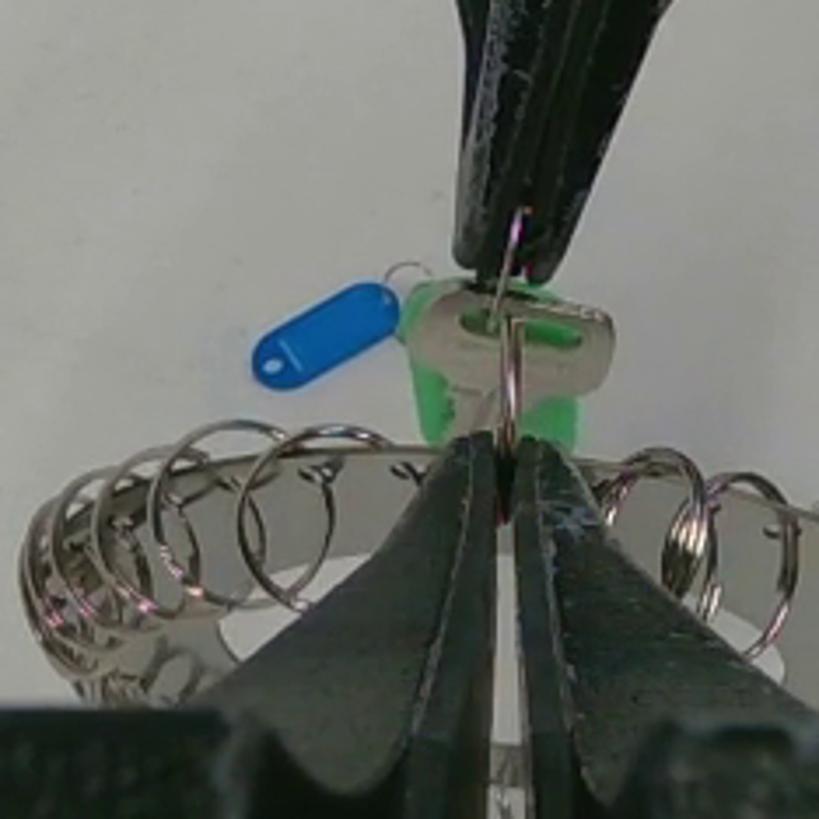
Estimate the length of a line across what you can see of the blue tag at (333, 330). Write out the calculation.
Physical span ≈ 4.9 cm
Opposite edges: (253, 376), (394, 297)
Apparent span = √((394 − 253)² + (376 − 297)²) = 162 px
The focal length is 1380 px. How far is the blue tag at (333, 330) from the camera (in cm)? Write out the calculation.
Distance = focal length × physical span ÷ apparent span = 1380 × 4.9 ÷ 162 = 41.7 cm
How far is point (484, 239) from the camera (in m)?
0.161
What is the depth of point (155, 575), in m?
0.193
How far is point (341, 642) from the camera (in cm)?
9.0
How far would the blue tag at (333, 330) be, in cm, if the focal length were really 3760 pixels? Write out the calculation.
Distance = focal length × physical span ÷ apparent span = 3760 × 4.9 ÷ 162 = 113.7 cm
